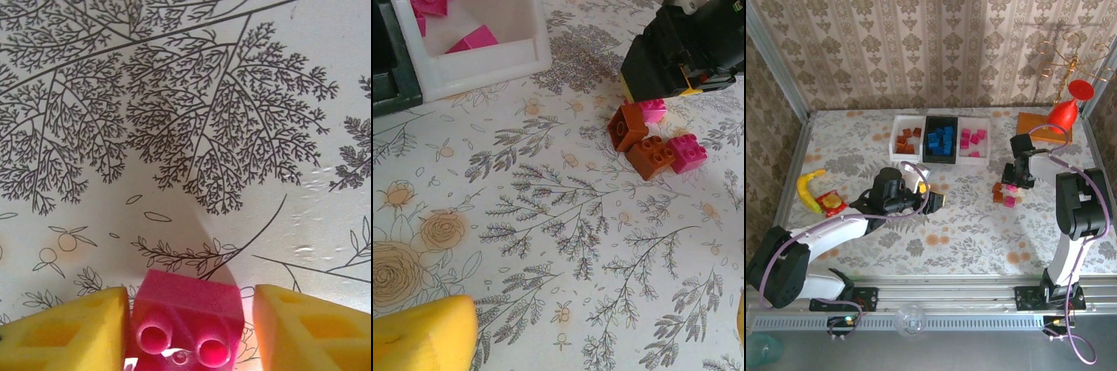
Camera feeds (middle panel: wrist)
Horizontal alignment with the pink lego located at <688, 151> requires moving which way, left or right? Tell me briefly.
Right, judging by the image.
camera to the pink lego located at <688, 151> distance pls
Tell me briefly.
13.4 inches.
